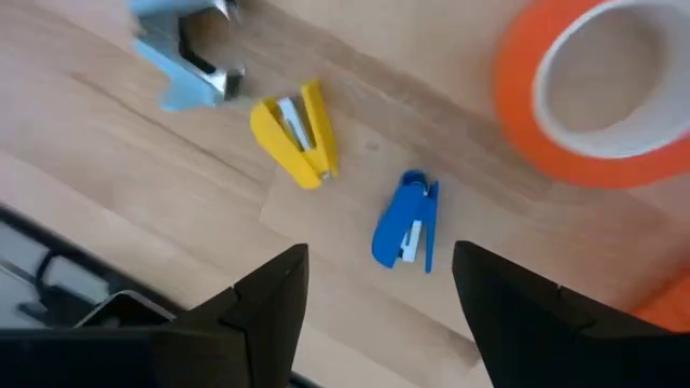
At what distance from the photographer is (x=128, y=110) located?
16.8 centimetres

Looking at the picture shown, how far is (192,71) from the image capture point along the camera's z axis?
12.7cm

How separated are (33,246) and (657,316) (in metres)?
0.340

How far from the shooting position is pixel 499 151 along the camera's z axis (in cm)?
13.4

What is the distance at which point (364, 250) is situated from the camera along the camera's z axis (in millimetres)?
169

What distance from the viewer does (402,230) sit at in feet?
0.455

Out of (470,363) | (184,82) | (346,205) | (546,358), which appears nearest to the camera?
(546,358)

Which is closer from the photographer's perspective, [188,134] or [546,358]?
[546,358]

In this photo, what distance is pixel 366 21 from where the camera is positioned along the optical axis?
12.7cm

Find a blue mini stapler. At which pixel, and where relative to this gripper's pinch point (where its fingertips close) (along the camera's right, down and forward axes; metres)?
(406,222), offset (0.013, -0.008, 0.028)

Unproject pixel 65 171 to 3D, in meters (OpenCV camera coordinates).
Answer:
(-0.160, -0.014, 0.196)

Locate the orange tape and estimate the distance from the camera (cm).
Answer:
(604, 87), 11.6 cm

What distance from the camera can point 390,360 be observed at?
0.195m

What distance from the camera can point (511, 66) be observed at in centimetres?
9.9

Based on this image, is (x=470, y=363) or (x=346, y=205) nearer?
(x=346, y=205)

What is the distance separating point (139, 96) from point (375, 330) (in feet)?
0.545

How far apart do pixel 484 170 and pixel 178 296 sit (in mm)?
193

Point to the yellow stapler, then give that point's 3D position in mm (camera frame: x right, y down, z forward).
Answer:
(293, 136), at (-21, -24, 137)

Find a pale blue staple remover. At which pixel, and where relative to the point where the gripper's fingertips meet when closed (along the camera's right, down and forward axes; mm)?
[190,54], offset (-70, -72, 23)

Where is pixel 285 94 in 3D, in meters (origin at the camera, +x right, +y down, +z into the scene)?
(-0.026, -0.042, 0.145)
